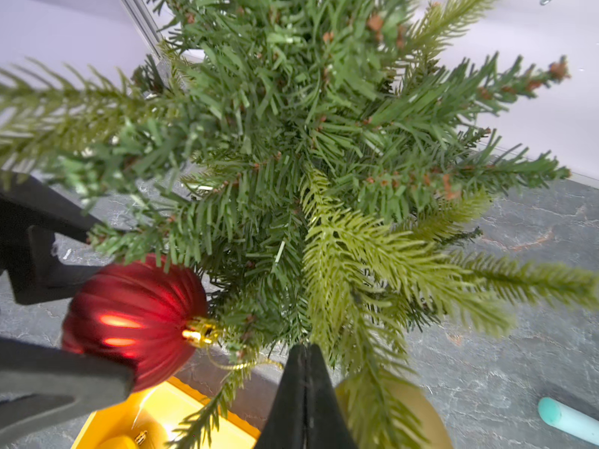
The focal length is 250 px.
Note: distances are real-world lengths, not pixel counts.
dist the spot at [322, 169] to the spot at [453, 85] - 0.068 metres
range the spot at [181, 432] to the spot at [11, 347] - 0.078 metres
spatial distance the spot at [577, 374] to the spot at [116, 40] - 1.003 metres
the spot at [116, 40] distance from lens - 0.584 metres
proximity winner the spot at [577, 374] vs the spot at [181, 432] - The spot at [181, 432]
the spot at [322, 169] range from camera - 0.140 metres
